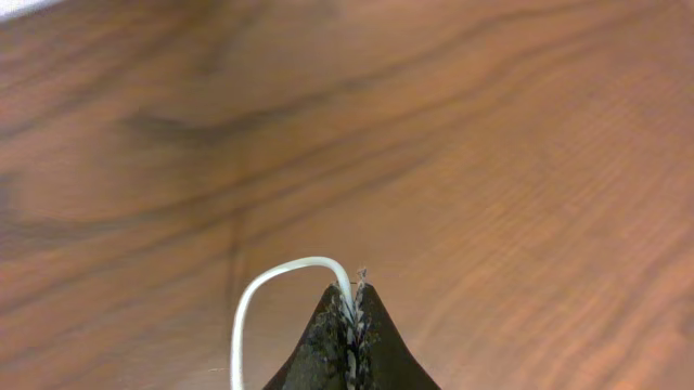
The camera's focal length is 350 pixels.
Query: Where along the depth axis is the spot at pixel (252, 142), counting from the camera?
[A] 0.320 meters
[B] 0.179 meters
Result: B
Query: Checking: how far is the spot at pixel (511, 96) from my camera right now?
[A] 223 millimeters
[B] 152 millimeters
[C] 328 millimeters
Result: A
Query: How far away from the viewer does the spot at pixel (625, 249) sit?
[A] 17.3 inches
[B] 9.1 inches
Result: B
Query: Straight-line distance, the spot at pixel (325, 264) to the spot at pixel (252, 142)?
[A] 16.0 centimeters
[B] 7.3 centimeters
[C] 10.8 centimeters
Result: B
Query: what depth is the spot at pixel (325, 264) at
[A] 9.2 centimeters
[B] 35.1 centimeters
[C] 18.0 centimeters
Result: C
